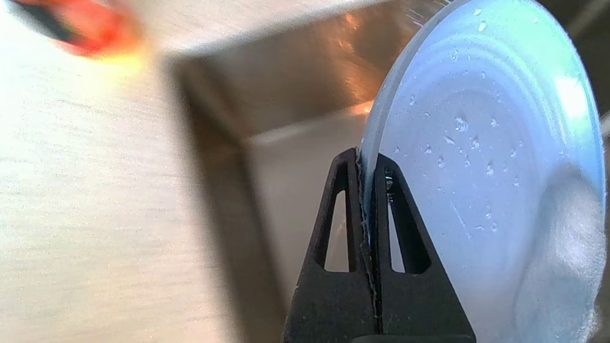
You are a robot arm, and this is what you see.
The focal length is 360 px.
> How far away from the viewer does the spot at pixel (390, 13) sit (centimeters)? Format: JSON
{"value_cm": 36}
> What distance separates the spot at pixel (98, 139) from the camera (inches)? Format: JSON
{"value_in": 12}
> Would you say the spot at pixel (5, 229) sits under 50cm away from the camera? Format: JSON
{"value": true}
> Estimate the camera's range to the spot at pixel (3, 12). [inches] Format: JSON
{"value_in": 14}
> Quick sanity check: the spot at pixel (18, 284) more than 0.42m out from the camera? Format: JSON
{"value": false}
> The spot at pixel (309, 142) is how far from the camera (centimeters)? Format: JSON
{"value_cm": 51}
